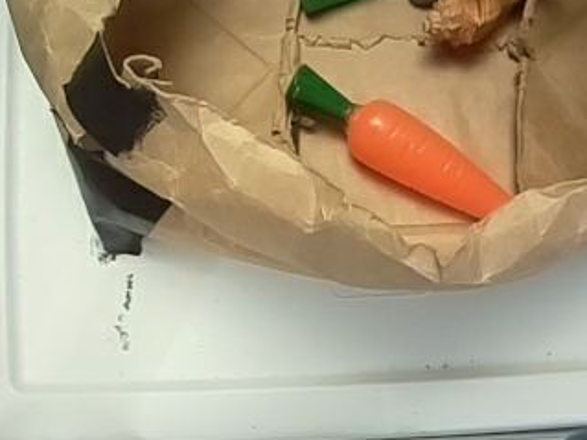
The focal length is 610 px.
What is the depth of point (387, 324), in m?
0.30
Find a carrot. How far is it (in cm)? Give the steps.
Position in the image: (402, 148)
Edges: (378, 172), (415, 117)
Size in pixels = sqrt((415 - 378)^2 + (172 - 117)^2) = 66 px
Real size: about 3.0 cm
Depth = focal length * real size / size in pixels = 610 * 3.0 / 66 = 27.7 cm
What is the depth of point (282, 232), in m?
0.18
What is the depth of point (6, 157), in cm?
31.3
